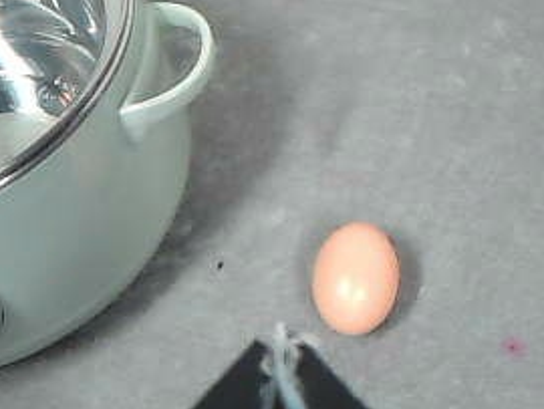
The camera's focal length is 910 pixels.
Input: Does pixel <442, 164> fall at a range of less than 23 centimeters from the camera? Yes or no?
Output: No
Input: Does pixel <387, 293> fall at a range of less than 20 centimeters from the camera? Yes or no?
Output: No
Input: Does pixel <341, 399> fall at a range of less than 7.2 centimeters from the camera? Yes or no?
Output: No
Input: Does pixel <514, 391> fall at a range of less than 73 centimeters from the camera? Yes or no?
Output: Yes
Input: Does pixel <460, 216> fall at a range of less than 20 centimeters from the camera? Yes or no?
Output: No
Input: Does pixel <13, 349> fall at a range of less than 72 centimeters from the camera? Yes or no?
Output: Yes
